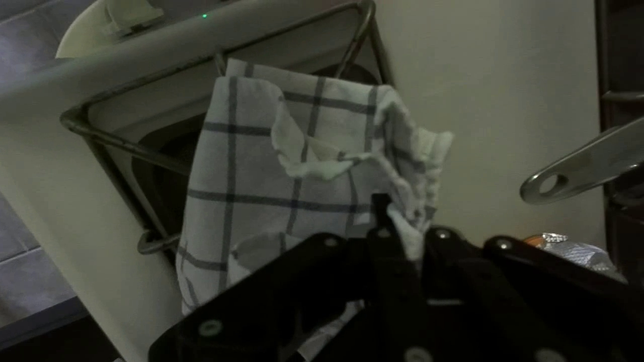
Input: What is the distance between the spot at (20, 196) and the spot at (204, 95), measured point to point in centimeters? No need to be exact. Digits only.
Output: 15
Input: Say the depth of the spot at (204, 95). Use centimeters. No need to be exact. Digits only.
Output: 27
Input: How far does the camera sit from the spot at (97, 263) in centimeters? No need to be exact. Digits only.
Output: 29
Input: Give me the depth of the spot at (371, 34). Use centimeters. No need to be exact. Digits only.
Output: 27
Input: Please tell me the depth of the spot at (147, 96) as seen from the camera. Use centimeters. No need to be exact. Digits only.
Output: 26
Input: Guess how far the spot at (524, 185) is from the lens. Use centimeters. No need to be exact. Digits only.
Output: 20
